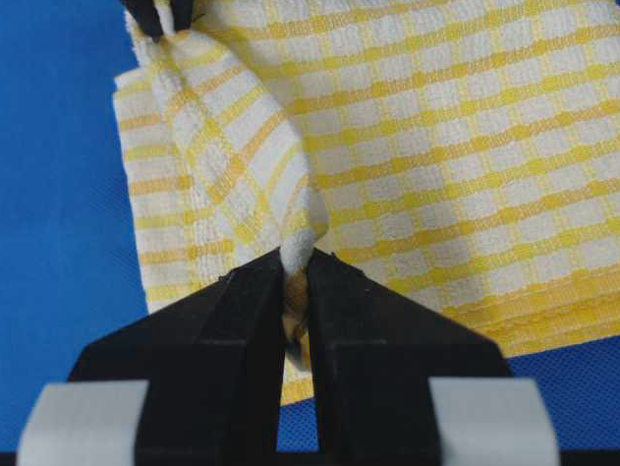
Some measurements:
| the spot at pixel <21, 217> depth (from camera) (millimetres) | 251 |
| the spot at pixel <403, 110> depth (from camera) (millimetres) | 221 |
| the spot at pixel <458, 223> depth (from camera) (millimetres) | 208 |
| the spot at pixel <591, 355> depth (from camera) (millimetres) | 194 |
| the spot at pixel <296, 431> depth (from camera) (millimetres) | 208 |
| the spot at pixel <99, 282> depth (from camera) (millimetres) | 236 |
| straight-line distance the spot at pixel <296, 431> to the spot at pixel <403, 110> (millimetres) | 114 |
